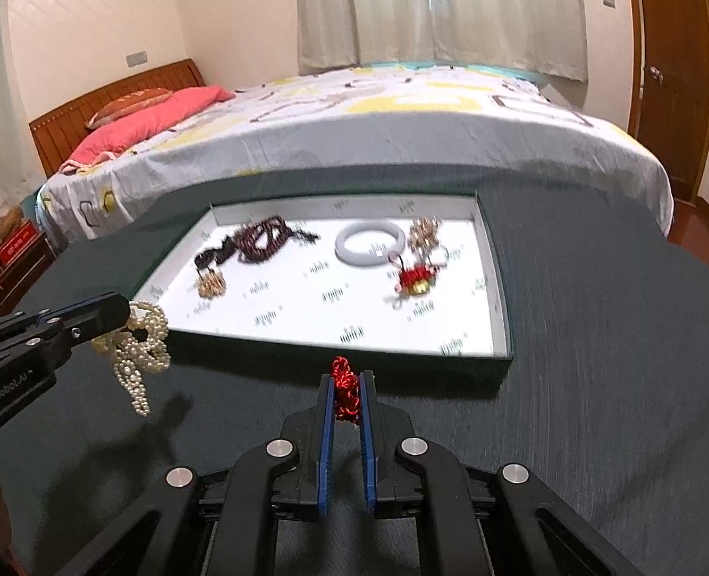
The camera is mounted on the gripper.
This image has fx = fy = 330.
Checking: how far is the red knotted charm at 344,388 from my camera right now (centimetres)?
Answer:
The red knotted charm at 344,388 sits about 11.7 centimetres away.
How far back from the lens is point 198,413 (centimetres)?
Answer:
Point 198,413 sits about 20.3 centimetres away.
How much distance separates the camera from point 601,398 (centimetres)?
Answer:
I'd estimate 16.9 centimetres.
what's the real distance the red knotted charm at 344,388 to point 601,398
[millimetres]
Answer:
The distance is about 188 millimetres.
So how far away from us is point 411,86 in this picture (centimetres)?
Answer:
It's roughly 80.6 centimetres from the lens.
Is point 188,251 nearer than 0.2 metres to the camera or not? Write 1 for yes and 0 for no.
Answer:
0
